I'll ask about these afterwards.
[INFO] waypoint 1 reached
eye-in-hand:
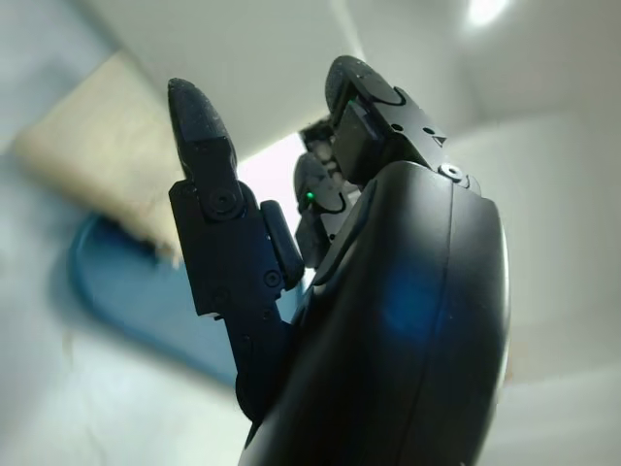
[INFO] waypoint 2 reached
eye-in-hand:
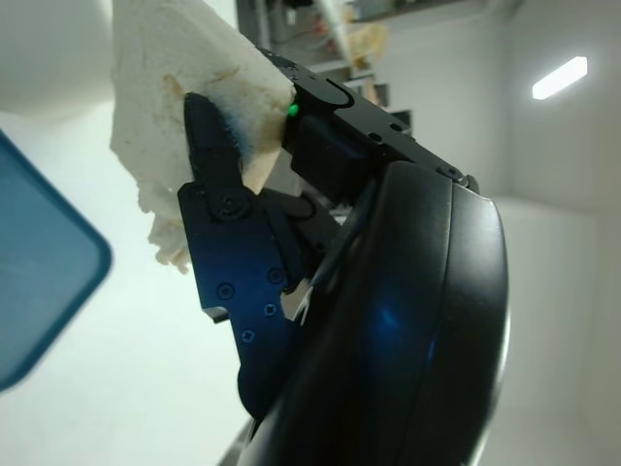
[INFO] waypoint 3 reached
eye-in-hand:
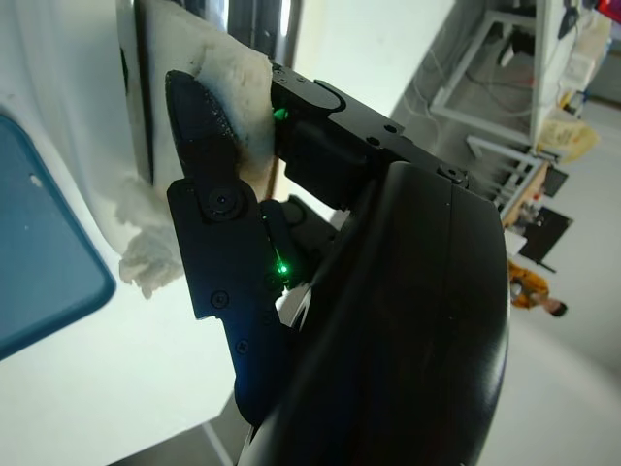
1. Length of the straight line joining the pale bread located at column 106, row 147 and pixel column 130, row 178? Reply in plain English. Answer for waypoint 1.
The actual distance between the pale bread located at column 106, row 147 and pixel column 130, row 178 is close to 20 millimetres.
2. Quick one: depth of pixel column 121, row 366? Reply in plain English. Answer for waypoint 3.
The camera depth at pixel column 121, row 366 is 440 millimetres.
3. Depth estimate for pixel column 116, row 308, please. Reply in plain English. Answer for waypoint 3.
Pixel column 116, row 308 sits 384 millimetres from the camera.
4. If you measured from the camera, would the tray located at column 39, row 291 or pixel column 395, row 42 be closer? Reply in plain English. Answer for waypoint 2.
Comparing the tray located at column 39, row 291 and pixel column 395, row 42, the smaller distance from the camera belongs to the tray located at column 39, row 291.
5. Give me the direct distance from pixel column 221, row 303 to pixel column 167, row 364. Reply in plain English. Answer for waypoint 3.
The distance separating pixel column 221, row 303 and pixel column 167, row 364 is roughly 535 millimetres.
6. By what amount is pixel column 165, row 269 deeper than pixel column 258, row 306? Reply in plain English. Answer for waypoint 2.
The extra depth of pixel column 165, row 269 over pixel column 258, row 306 is 360 millimetres.
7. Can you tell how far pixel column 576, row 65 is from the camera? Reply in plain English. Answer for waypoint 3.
The camera sees pixel column 576, row 65 at a depth of 1293 millimetres.
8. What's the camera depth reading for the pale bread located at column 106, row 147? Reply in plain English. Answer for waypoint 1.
The pale bread located at column 106, row 147 has a depth from the camera of 161 millimetres.
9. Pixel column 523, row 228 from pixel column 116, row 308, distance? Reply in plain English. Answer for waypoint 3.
A straight line from pixel column 523, row 228 to pixel column 116, row 308 would be 4088 millimetres long.
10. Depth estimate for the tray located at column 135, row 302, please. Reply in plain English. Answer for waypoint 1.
Looking through the camera, the tray located at column 135, row 302 is about 167 millimetres away.
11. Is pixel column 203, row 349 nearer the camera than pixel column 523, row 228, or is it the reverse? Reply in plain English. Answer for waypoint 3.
Measured from the camera, the closer of pixel column 203, row 349 and pixel column 523, row 228 is pixel column 203, row 349.
